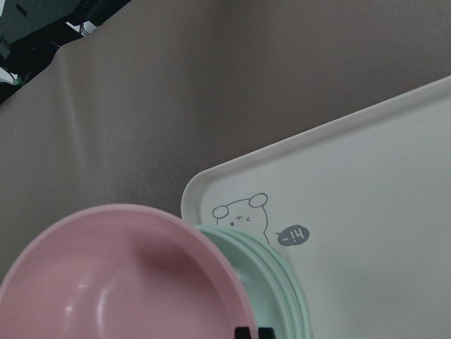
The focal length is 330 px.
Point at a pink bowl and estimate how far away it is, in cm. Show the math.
Location: (119, 282)
Edge pixels: (8, 271), (235, 271)
Size in pixels = 235 − 8 = 227 px
True size ≈ 12.1 cm
Distance = focal length × true size ÷ size in pixels = 330 × 12.1 ÷ 227 = 17.6 cm
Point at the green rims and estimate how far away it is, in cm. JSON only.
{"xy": [285, 282], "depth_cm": 20.3}
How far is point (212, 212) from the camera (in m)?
0.321
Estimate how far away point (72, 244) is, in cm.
18.3
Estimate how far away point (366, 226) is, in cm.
24.8
